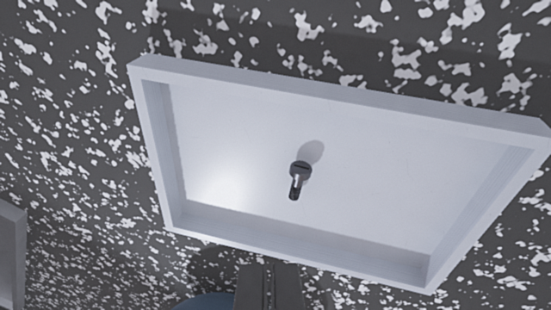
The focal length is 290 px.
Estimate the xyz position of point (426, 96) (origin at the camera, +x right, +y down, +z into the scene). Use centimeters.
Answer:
(6.2, -2.4, 11.8)

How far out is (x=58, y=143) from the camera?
0.611 ft

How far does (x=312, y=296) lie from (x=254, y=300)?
0.173 meters

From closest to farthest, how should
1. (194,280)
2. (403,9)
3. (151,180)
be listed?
(403,9) < (151,180) < (194,280)

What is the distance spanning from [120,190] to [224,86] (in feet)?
0.436

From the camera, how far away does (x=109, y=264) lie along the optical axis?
0.276 m

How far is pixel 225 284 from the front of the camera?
0.817 ft

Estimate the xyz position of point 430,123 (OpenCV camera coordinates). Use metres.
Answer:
(0.058, -0.012, 0.107)

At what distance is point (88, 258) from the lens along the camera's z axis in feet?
0.915

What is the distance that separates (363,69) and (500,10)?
46 mm

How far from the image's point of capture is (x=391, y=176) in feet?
0.462

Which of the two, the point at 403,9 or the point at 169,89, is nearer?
the point at 403,9

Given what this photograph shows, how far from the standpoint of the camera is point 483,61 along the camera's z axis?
106 millimetres

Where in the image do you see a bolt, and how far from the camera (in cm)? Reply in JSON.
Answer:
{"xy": [299, 175], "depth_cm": 13.8}

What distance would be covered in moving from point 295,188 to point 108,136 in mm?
116

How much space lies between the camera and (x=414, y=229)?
0.519 feet

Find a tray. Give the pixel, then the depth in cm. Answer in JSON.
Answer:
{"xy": [359, 178], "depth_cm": 14.6}

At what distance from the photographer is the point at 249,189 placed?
168 millimetres

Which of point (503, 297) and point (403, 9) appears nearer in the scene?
point (403, 9)
